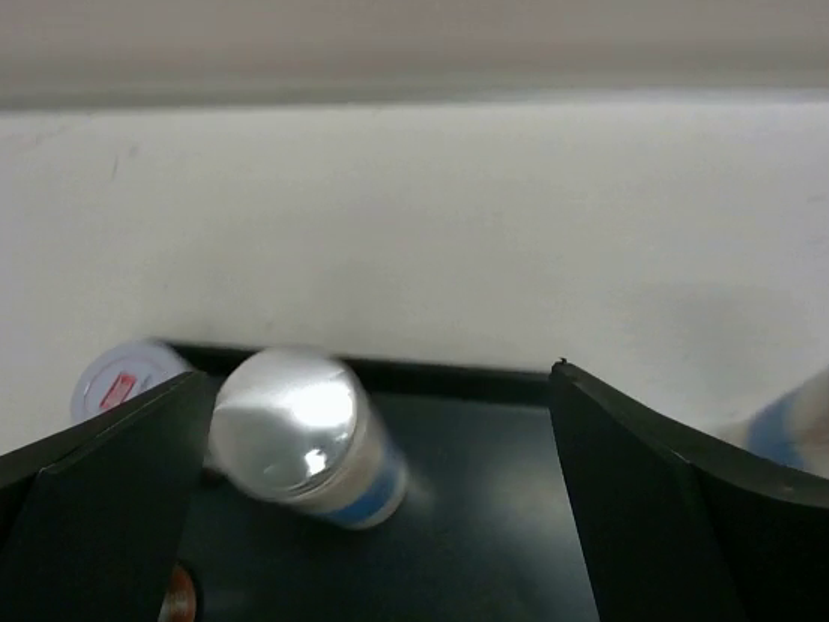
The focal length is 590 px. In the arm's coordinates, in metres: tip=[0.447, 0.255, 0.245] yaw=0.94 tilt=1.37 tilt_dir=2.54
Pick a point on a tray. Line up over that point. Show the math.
Tray: pixel (474, 573)
Where the gripper would land: (450, 516)
Error right in the image ≈ 0.012 m
Error up in the image ≈ -0.030 m
Image right, in the arm's axes = (cos(yaw), sin(yaw)) = (cos(0.94), sin(0.94)) = (0.590, 0.808)
Image up, in the arm's axes = (-sin(yaw), cos(yaw)) = (-0.808, 0.590)
Move = error right × image right + error up × image up = 0.012 × (0.590, 0.808) + (-0.030) × (-0.808, 0.590) = (0.031, -0.008) m
Goal = tip + move = (0.447, 0.255) + (0.031, -0.008) = (0.478, 0.247) m
Distance to move = √(0.031² + (-0.008)²) = 0.032 m
Lined up already (within 0.02 m)? 0.032 ≥ 0.02, so no
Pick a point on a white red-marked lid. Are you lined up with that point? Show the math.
White red-marked lid: pixel (131, 367)
Where the gripper would land: (450, 516)
Error right in the image ≈ -0.154 m
Error up in the image ≈ 0.063 m
Image right, in the arm's axes = (cos(yaw), sin(yaw)) = (cos(0.94), sin(0.94)) = (0.590, 0.808)
Image up, in the arm's axes = (-sin(yaw), cos(yaw)) = (-0.808, 0.590)
Move = error right × image right + error up × image up = -0.154 × (0.590, 0.808) + 0.063 × (-0.808, 0.590) = (-0.142, -0.087) m
Goal = tip + move = (0.447, 0.255) + (-0.142, -0.087) = (0.305, 0.168) m
Distance to move = √((-0.142)² + (-0.087)²) = 0.167 m
Lined up (within 0.02 m)? 0.167 ≥ 0.02, so no
